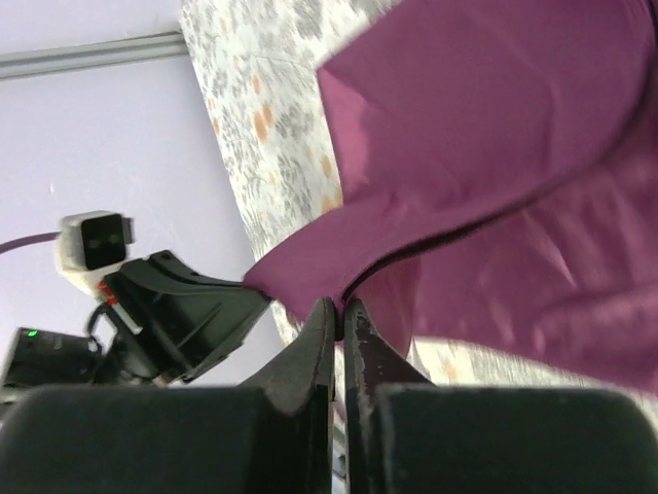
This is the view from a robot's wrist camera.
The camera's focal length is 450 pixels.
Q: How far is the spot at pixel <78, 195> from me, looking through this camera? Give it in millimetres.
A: The depth is 774 mm.
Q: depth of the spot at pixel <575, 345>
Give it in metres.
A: Looks like 0.232 m.
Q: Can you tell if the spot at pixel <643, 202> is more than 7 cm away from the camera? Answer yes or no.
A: yes
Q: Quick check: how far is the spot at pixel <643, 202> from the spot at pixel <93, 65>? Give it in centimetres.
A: 82.4 cm
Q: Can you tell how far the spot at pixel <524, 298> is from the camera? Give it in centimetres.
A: 25.4 cm, roughly.
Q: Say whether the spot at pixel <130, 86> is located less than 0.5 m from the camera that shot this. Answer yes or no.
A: no
